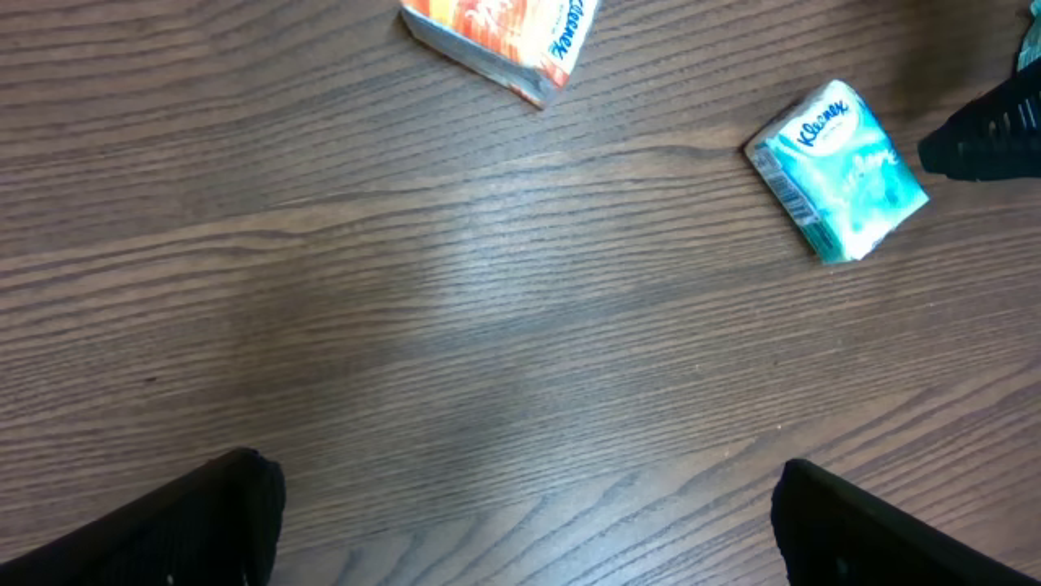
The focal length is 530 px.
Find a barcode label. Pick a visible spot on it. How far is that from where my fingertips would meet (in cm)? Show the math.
Where the fingertips would meet: at (517, 481), depth ~ 9.5 cm
Barcode label: at (789, 194), depth ~ 25.6 cm
Forward = object depth - fingertip depth = 25.6 - 9.5 = 16.1 cm
Right of the fingertips ~ 13.1 cm
Down from the fingertips ~ -8.3 cm
Straight-line distance = sqrt(forward**2 + right**2 + down**2) = sqrt(16.1**2 + 13.1**2 + (-8.3)**2) = 22.4 cm
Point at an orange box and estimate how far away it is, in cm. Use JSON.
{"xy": [514, 39], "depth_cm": 21.6}
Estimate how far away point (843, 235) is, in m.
0.248
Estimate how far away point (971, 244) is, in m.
0.293
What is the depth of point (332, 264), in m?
0.239
